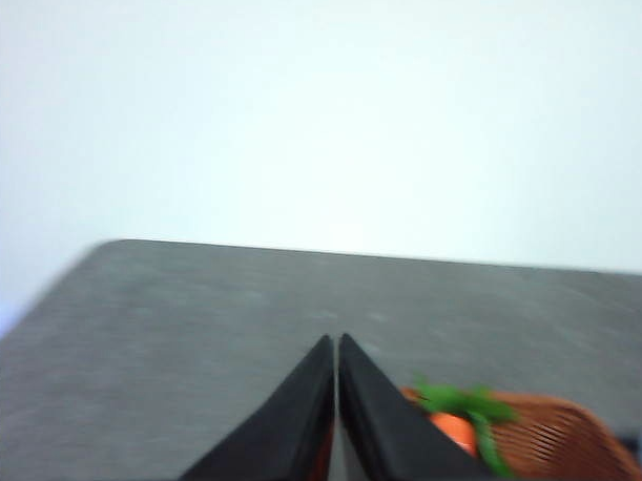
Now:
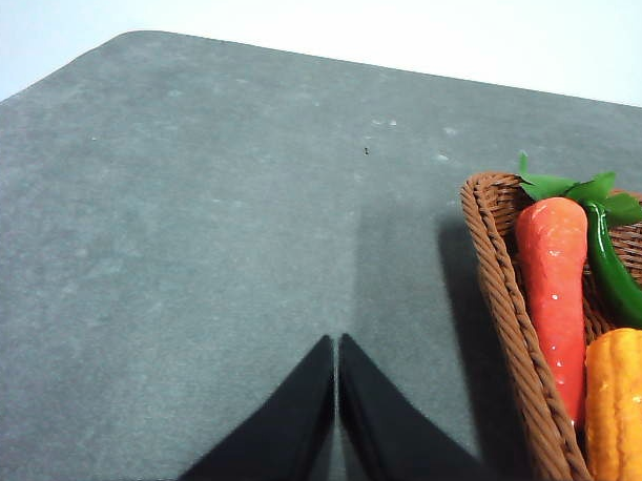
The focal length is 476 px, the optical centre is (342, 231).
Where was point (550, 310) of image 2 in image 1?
out of view
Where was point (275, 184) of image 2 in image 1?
[233, 400]
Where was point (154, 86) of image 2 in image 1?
[125, 305]
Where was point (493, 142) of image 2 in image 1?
[413, 324]
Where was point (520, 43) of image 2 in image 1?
[428, 228]
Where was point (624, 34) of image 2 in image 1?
[508, 215]
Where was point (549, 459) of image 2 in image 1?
out of view
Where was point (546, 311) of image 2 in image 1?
out of view
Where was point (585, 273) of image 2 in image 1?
hidden
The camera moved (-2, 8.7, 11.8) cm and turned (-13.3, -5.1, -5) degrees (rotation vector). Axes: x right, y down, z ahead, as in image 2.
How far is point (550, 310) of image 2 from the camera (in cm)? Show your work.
Same point in image 1: out of view, so can't triangulate
Depth ≈ 25.5 cm
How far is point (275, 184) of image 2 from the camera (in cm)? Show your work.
Same point in image 1: (233, 400)
Lens distortion: small
Corrected for the turn = (233, 400) rotated by (13.3, 5.1, 5) degrees = (273, 274)
Shift in y = 274 - 184 = 90 px
Pixels from centre = 274 - 231 = 43 px
Depth = (focal length × move down - pixels from centre × move ahead) / shift = (476 × 8.7 - 43 × 11.8) / 90 = (4141.2 - 507.4) / 90 = 3633.8 / 90 = 40.4 cm
